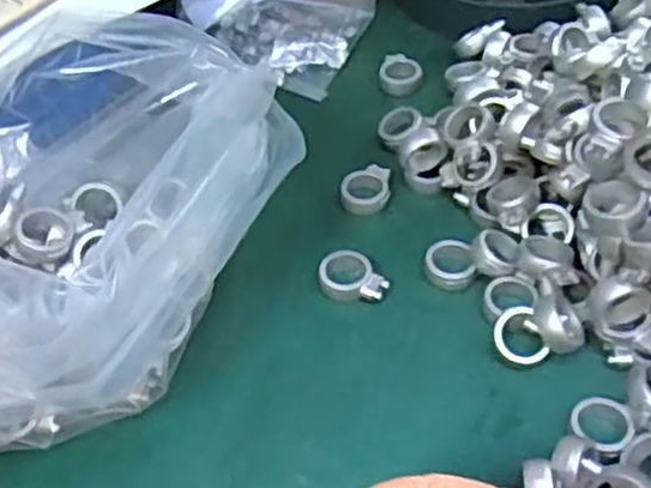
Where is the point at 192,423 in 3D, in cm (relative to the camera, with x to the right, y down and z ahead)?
(-5.8, 7.9, 37.3)

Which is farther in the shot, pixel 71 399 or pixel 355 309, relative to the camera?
pixel 355 309

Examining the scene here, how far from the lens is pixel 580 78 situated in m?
0.432

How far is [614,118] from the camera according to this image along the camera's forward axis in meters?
0.376

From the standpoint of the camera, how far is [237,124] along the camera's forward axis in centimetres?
37.8

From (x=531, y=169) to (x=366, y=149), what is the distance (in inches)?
3.79

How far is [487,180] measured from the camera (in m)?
0.443

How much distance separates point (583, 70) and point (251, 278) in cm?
19.6

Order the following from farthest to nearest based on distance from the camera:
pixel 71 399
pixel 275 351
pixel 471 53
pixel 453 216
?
pixel 471 53 > pixel 453 216 > pixel 275 351 > pixel 71 399

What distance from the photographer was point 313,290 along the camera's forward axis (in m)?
0.422

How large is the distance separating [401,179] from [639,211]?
5.84 inches

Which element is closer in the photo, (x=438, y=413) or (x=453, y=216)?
(x=438, y=413)

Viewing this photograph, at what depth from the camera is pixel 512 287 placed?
40.9 centimetres

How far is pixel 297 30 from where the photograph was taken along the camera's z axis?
554 mm

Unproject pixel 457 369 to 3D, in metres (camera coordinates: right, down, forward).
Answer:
(0.060, 0.057, 0.390)

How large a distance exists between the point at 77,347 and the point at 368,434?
0.424ft

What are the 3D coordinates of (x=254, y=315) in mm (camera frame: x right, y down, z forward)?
(-34, 35, 413)

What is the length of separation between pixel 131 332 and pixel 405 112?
207 millimetres

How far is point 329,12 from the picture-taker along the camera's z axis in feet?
1.837

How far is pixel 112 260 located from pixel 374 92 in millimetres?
228

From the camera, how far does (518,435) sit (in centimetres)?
36.5

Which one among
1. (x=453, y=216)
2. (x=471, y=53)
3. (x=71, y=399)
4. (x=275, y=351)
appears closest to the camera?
(x=71, y=399)

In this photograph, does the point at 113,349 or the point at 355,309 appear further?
the point at 355,309
